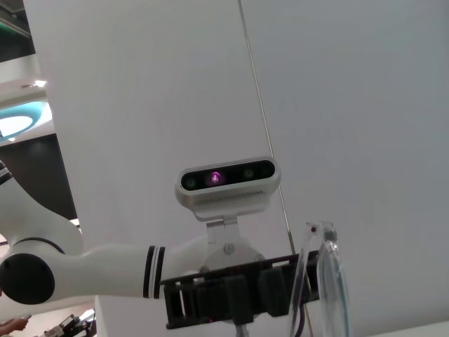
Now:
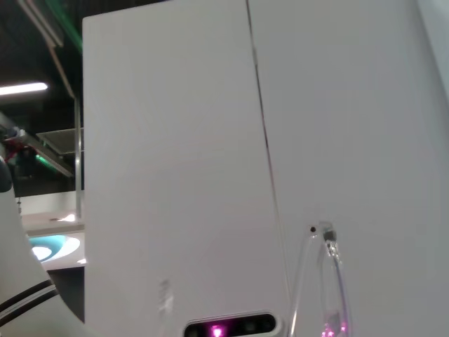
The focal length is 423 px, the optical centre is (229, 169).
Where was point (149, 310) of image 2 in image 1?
[131, 166]
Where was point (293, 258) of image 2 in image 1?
[269, 97]
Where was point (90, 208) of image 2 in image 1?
[47, 70]
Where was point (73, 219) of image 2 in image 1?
[42, 84]
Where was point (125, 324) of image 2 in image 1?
[110, 181]
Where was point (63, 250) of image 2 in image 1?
[43, 117]
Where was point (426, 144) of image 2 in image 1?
out of view
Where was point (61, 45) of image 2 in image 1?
out of view
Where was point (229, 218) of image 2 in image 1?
[199, 63]
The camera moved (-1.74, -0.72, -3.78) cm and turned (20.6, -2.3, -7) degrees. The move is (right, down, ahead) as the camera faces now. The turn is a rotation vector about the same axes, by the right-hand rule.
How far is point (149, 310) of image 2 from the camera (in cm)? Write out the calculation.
Same point in image 1: (131, 166)
Lens distortion: small
Without the rotation = (131, 166) rotated by (-20.6, 2.3, 7) degrees = (135, 312)
Shift in x = 135 - 149 = -14 px
Pixels from centre = 135 - 229 = -94 px
Depth = (focal length · move right - pixels from centre · move ahead) / shift = (423 · (-1.74) - (-94) · (-3.78)) / (-14) = (-736.02 - 355.32) / (-14) = -1091.34 / (-14) = 78.0 cm
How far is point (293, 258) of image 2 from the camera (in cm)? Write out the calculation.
Same point in image 1: (269, 97)
Lens distortion: small
Without the rotation = (269, 97) rotated by (-20.6, 2.3, 7) degrees = (286, 257)
Shift in x = 286 - 293 = -7 px, too small to triangulate
Depth ≈ 77.5 cm
